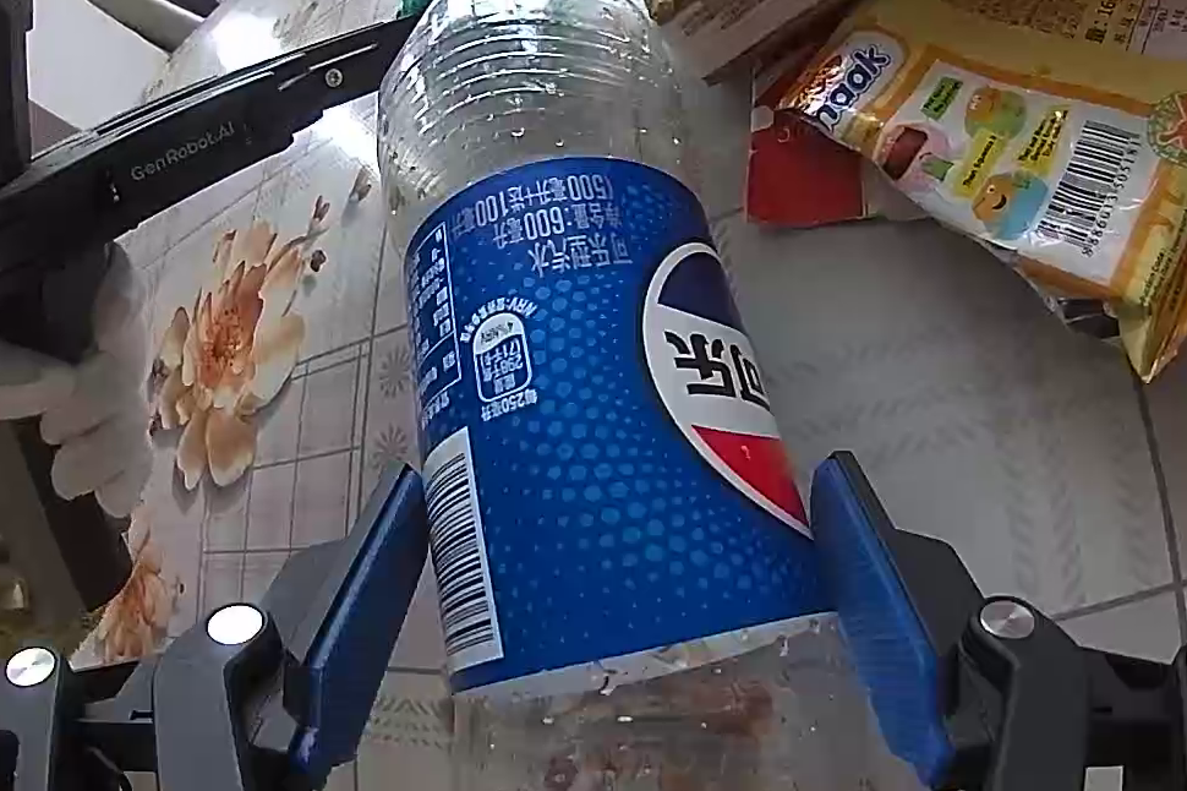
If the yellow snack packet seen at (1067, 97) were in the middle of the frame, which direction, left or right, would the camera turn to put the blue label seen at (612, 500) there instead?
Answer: Left
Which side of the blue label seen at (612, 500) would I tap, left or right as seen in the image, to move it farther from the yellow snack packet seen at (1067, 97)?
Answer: Right
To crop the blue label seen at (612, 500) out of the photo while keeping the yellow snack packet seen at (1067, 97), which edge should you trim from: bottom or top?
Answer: Bottom
